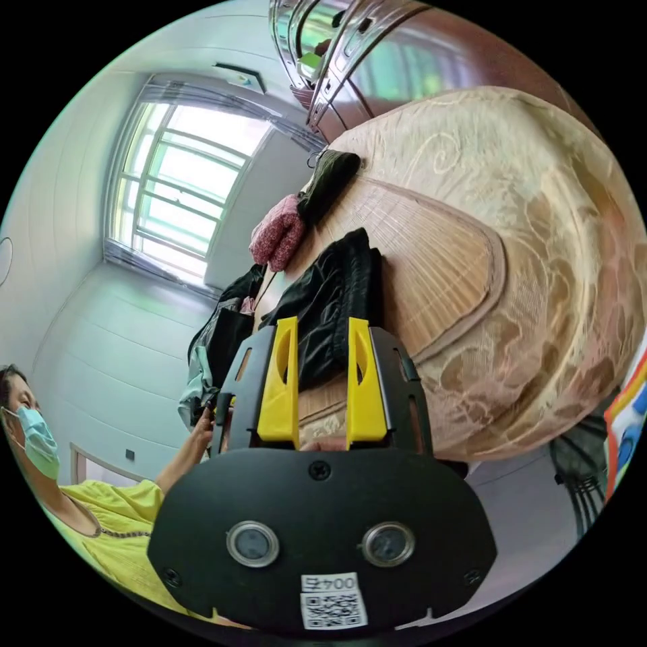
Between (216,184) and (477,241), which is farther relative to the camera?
(216,184)

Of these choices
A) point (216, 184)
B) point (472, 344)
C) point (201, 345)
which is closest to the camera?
point (472, 344)

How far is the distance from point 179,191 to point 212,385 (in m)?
3.258

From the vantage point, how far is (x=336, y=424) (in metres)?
0.310

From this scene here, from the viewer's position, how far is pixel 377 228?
40.1cm

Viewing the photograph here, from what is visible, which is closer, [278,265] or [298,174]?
[278,265]

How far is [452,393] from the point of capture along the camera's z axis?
183 mm

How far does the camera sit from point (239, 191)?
90.39 inches

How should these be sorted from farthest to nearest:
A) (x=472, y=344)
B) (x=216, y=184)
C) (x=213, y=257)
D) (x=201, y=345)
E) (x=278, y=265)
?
(x=213, y=257) → (x=216, y=184) → (x=201, y=345) → (x=278, y=265) → (x=472, y=344)

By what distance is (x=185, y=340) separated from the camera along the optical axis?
2933mm

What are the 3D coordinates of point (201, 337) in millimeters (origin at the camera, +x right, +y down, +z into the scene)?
(-1083, 89, 1495)

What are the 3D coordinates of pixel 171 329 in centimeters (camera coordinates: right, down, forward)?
(-278.9, 3.4, 285.4)

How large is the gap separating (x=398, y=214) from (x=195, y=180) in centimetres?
355.2

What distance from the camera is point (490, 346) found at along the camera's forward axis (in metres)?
0.153

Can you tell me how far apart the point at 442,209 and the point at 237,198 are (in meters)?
3.189

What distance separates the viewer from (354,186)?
62.5 centimetres

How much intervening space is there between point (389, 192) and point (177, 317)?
13.062 ft

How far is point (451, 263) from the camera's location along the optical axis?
21.0cm

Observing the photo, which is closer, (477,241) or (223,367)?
(477,241)

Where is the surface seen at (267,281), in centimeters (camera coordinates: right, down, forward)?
(-40.4, -34.1, 134.4)

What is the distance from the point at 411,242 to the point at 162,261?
4525mm

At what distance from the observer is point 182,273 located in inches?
125.79

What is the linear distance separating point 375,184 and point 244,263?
3253 millimetres
